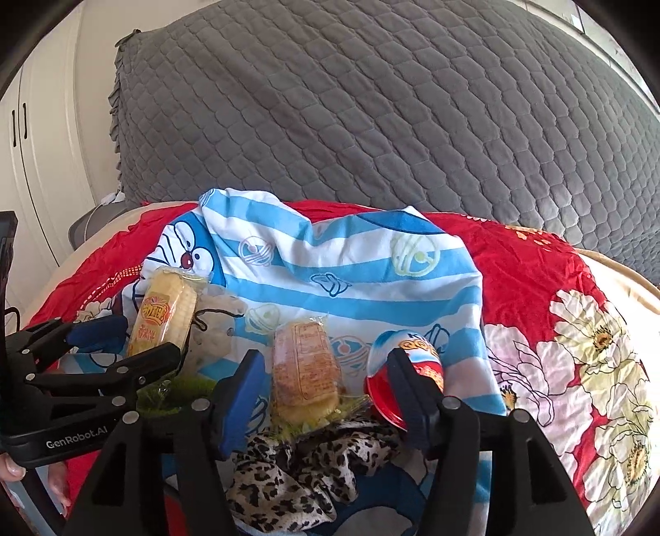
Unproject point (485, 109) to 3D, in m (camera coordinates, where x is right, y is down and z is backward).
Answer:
(0.272, -0.310, -0.290)

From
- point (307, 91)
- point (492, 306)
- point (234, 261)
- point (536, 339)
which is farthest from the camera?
point (307, 91)

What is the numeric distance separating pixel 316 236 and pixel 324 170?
26.8 cm

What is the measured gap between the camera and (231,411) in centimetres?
7.3

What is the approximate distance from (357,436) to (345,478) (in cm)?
2.3

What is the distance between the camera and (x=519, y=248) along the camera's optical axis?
25.3cm

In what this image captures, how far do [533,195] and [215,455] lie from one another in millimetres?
559

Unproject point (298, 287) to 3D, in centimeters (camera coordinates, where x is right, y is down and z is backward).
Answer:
(-2.8, 0.0, -24.1)

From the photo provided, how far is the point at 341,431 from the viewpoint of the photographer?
11.3 centimetres

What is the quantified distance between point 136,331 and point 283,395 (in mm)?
120

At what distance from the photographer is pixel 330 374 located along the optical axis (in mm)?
129

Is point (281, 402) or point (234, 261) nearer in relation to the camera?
point (281, 402)

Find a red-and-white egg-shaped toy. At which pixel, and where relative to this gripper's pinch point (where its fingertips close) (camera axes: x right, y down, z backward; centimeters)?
(381,377), offset (2.6, 0.8, 0.9)

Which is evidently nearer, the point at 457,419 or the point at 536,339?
the point at 457,419

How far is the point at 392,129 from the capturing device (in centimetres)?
35.8

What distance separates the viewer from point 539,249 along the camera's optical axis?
25.1 cm

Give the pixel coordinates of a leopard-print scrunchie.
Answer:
(305,466)

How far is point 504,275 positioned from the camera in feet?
0.742

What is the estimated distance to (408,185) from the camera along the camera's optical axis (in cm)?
40.2
